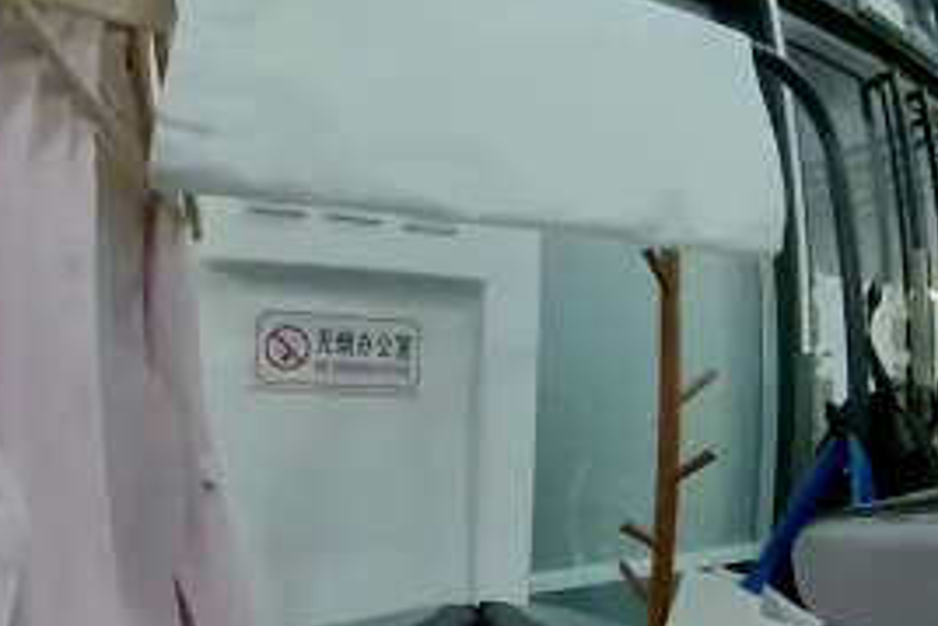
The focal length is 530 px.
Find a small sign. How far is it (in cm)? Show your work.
Pixel: (334, 347)
Edges: (254, 347), (422, 360)
Span in pixels = √((422 − 254)² + (360 − 347)²) = 169 px
Real span ≈ 25.4 cm
Distance = focal length × real span / span in pixels = 530 × 25.4 / 169 = 79.7 cm
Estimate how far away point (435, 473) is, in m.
0.821
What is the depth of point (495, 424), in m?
0.828
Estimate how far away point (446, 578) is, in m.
0.818
